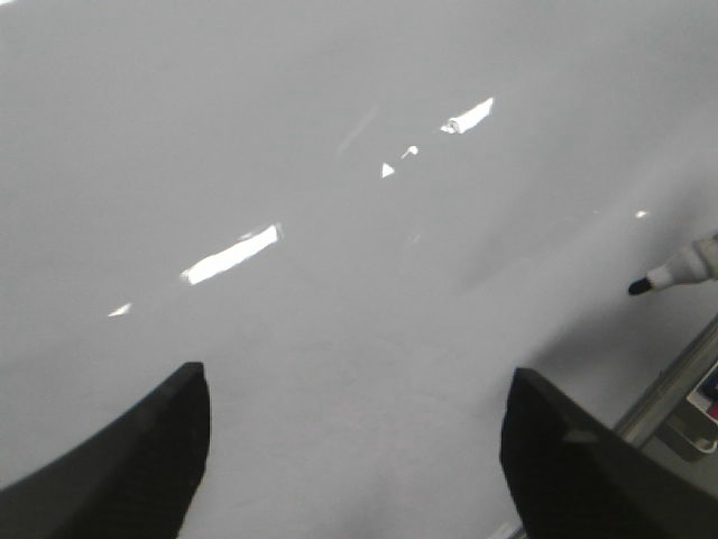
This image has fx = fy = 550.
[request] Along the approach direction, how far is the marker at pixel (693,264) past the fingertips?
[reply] 8 cm
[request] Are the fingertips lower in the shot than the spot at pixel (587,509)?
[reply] no
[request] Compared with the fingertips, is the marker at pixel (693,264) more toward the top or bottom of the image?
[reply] top
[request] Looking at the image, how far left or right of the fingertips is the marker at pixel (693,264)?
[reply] right by 12 cm
